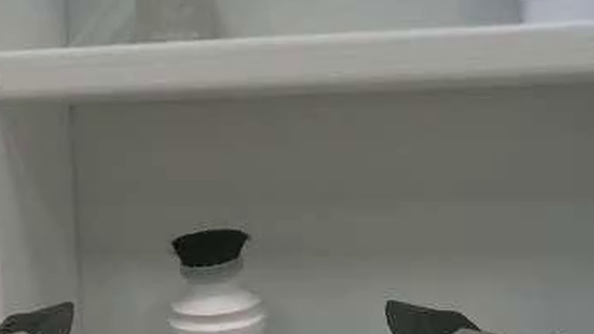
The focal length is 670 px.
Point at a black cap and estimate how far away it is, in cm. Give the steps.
Location: (214, 246)
Endpoints: (177, 254), (245, 241)
Span in pixels = sqrt((245 - 177)^2 + (254 - 241)^2) = 69 px
True span: about 2.8 cm
Depth = focal length * true span / span in pixels = 670 * 2.8 / 69 = 27.2 cm
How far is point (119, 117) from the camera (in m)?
0.332
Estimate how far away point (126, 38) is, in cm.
31.9
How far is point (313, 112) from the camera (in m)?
0.321
